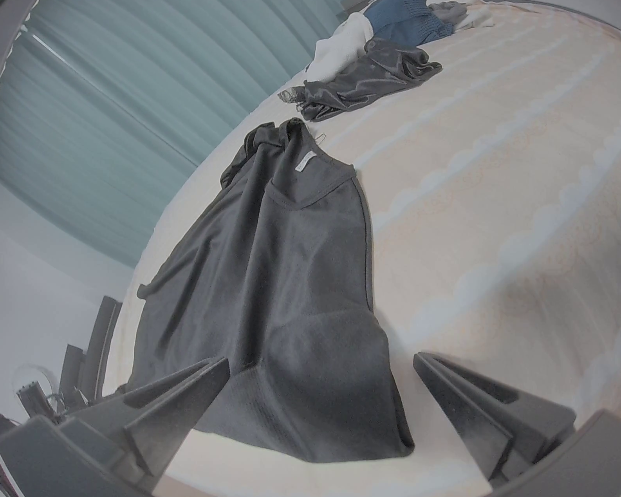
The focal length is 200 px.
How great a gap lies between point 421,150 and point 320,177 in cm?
10.3

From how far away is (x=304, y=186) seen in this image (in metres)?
0.219

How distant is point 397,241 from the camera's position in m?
0.124

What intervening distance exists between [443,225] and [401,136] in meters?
0.113

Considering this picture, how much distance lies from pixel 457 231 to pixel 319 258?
3.67 inches

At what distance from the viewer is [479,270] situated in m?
0.085

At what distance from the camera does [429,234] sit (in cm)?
11.2

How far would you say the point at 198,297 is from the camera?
0.243 m

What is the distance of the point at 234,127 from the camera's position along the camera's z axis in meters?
1.363

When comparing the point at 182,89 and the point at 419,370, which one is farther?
the point at 182,89

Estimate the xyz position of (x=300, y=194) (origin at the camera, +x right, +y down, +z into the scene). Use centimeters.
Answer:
(-1.0, -5.7, 21.3)

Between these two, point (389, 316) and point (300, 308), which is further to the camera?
point (300, 308)

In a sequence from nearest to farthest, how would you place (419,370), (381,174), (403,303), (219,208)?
1. (419,370)
2. (403,303)
3. (381,174)
4. (219,208)

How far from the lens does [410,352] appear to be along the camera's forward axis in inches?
3.46

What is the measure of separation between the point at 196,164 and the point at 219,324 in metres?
1.724

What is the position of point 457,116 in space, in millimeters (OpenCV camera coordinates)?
(134, -123, 140)

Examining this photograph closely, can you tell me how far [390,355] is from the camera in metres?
0.093

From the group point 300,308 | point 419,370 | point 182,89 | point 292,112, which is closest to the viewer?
point 419,370

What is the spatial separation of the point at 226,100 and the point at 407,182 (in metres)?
1.614

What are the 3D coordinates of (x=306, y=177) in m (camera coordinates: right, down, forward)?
(-0.005, -0.082, 0.228)

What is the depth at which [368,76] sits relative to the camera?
21.9 centimetres

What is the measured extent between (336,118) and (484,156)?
0.224 meters

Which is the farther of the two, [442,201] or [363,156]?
[363,156]
